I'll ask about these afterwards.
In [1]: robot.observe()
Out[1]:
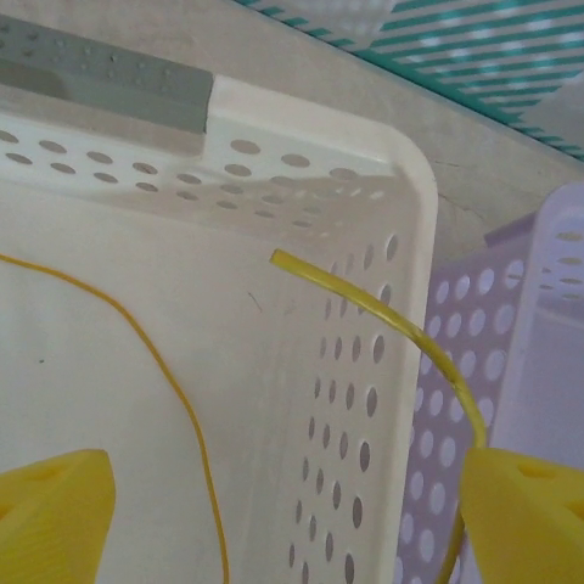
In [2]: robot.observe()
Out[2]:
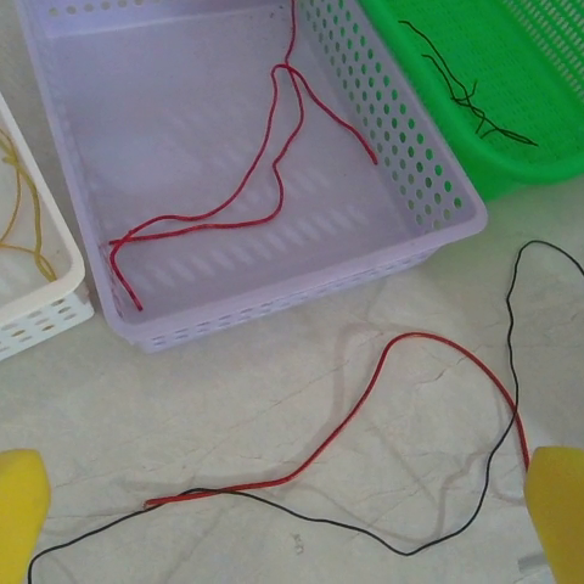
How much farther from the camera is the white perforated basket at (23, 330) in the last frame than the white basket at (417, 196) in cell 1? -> 6.1 inches
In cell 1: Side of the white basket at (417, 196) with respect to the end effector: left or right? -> Right
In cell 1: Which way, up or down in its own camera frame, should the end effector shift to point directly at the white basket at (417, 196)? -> Up
